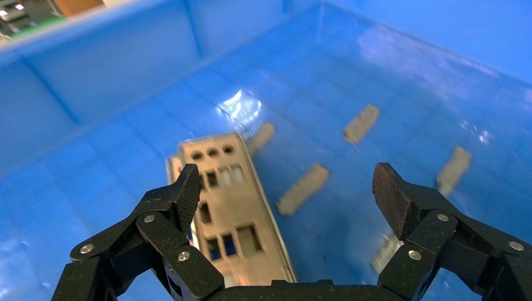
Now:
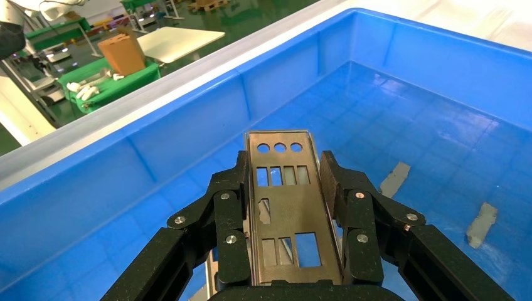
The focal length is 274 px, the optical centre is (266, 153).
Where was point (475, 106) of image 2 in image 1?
[453, 49]
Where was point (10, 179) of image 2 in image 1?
out of view
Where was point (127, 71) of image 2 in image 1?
hidden
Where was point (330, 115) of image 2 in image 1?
[294, 56]
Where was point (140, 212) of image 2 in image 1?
[57, 162]
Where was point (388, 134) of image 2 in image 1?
[357, 77]
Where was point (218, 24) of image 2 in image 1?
out of view
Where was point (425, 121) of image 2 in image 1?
[398, 64]
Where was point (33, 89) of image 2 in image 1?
out of view
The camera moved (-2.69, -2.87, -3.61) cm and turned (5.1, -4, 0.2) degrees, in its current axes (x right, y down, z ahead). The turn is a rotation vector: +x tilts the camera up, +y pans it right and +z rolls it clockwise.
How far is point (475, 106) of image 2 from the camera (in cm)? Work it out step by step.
Same point in image 1: (453, 49)
Lens distortion: small
Corrected for the turn = (453, 49) rotated by (-5.1, 4, -0.2) degrees = (476, 71)
Shift in y = 71 - 106 = -35 px
Pixels from centre = 71 - 153 = -82 px
Depth = (focal length · move down - pixels from centre · move ahead) / shift = (274 · (-2.87) - (-82) · (-3.61)) / (-35) = (-786.38 - 296.02) / (-35) = -1082.4 / (-35) = 30.9 cm
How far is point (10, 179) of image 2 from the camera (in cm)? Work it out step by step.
Same point in image 1: out of view, so can't triangulate
Depth by eye ≈ 26.9 cm
